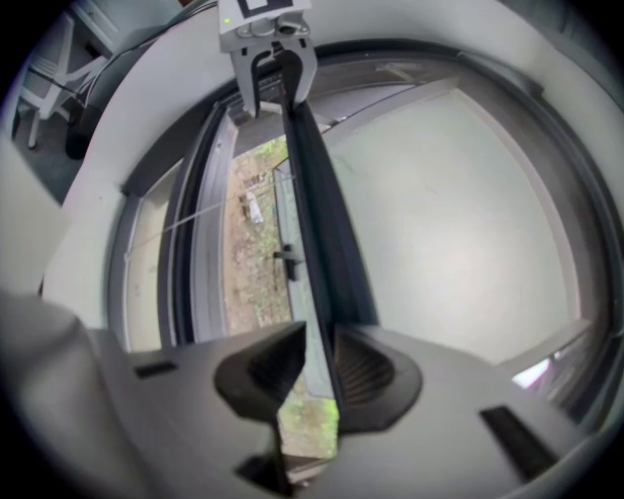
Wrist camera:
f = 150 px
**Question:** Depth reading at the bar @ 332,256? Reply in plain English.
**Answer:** The camera depth at the bar @ 332,256 is 12.2 cm.

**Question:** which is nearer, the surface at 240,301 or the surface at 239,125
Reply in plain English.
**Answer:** From the camera's viewpoint, the closer of the surface at 240,301 and the surface at 239,125 is the surface at 239,125.

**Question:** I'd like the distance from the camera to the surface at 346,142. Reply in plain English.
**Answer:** The estimated depth of the surface at 346,142 from the camera is 45.1 cm.

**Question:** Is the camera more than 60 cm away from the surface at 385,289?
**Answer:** no

